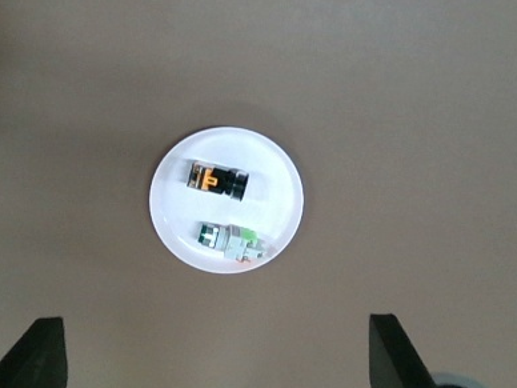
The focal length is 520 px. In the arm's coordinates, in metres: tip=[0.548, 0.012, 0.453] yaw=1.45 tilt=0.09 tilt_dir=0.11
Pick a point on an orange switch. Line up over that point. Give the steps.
Orange switch: pixel (220, 179)
Spot straight below the gripper: (229, 112)
Offset right in the image ≈ -0.013 m
Offset up in the image ≈ -0.078 m
Image right, in the arm's axes = (cos(yaw), sin(yaw)) = (cos(1.45), sin(1.45)) = (0.121, 0.993)
Image up, in the arm's axes = (-sin(yaw), cos(yaw)) = (-0.993, 0.121)
Move = offset right × image right + offset up × image up = -0.013 × (0.121, 0.993) + (-0.078) × (-0.993, 0.121) = (0.076, -0.022) m
Target = tip + move = (0.548, 0.012) + (0.076, -0.022) = (0.624, -0.010) m
Distance to move = √(0.076² + (-0.022)²) = 0.079 m
Lined up before the move (within 0.02 m)? 0.079 ≥ 0.02, so no
